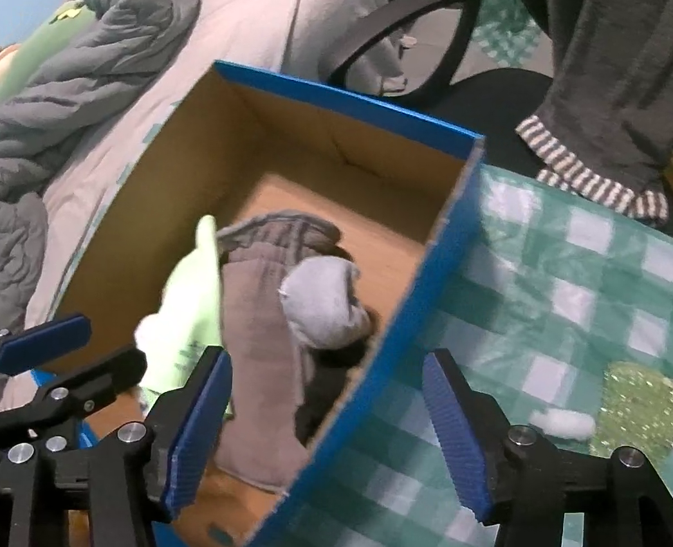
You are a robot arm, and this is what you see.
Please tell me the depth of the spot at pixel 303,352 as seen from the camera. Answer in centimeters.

Roughly 27.1 cm from the viewpoint.

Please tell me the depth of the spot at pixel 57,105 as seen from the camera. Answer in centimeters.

Roughly 78.2 cm from the viewpoint.

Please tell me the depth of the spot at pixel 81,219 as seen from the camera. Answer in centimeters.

Roughly 83.4 cm from the viewpoint.

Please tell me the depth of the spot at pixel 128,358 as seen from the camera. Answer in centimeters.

Roughly 14.6 cm from the viewpoint.

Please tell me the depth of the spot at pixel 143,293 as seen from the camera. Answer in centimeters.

Roughly 33.1 cm from the viewpoint.

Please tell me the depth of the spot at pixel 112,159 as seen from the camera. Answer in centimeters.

Roughly 85.3 cm from the viewpoint.

